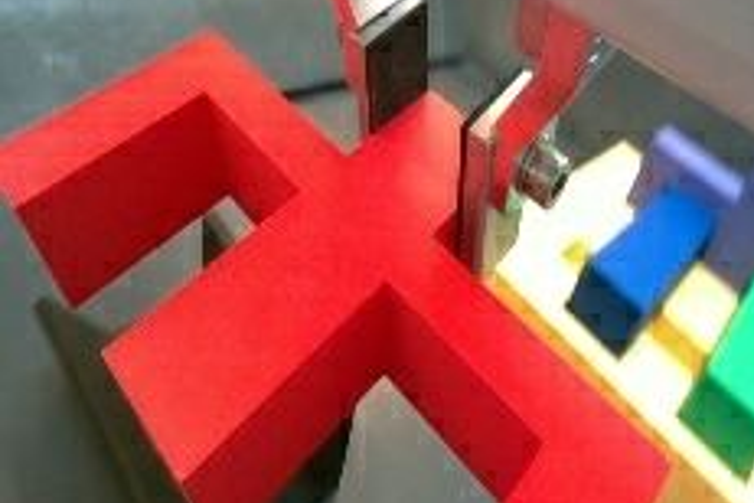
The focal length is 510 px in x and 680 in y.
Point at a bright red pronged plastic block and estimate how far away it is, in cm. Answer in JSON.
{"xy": [347, 279], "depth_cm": 11.6}
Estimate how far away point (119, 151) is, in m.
0.134
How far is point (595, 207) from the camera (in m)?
0.373
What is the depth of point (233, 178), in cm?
15.6
